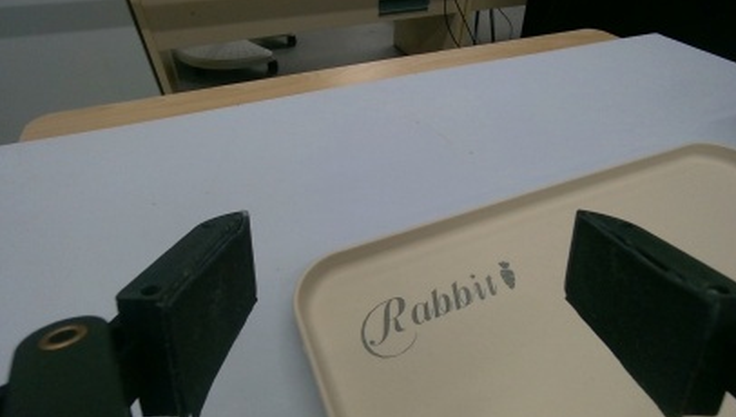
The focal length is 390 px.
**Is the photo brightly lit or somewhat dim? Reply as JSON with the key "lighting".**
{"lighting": "somewhat dim"}

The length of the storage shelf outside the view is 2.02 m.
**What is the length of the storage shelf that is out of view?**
2.02 m

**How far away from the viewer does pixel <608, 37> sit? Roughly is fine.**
607 mm.

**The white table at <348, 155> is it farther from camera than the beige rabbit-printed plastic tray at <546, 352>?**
Yes.

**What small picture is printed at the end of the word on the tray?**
A small grey carrot

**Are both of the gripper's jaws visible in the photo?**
Yes, a dark jaw can be seen on each side.

